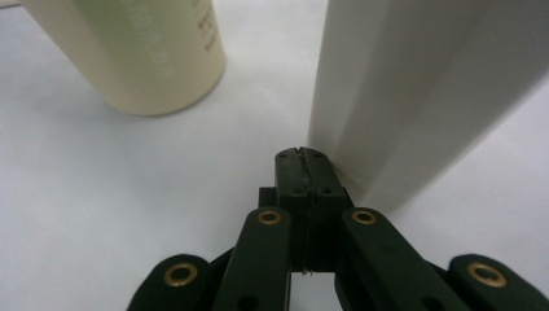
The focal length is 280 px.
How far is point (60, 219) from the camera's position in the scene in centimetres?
13.3

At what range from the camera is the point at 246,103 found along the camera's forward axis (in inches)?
6.38

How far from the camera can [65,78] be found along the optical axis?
180mm

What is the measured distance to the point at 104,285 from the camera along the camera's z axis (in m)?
0.118

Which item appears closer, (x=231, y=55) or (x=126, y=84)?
(x=126, y=84)

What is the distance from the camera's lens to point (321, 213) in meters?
0.075

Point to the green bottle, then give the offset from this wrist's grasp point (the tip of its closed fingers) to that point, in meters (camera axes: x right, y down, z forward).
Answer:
(139, 52), offset (-0.067, -0.051, 0.008)

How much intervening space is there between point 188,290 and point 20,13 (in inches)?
10.98

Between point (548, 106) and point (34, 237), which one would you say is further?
point (548, 106)

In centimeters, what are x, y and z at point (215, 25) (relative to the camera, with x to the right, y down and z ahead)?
(-3.2, -7.0, 15.2)

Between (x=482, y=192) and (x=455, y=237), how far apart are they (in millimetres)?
28

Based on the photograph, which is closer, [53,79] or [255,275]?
[255,275]

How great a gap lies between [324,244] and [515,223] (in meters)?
0.104

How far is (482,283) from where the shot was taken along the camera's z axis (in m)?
0.052

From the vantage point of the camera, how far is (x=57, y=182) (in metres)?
0.143

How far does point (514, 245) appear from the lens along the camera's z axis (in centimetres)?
11.9

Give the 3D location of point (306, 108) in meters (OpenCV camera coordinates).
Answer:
(0.018, -0.026, 0.159)

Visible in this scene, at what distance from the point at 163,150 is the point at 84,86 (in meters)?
0.078

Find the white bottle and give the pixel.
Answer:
(414, 91)
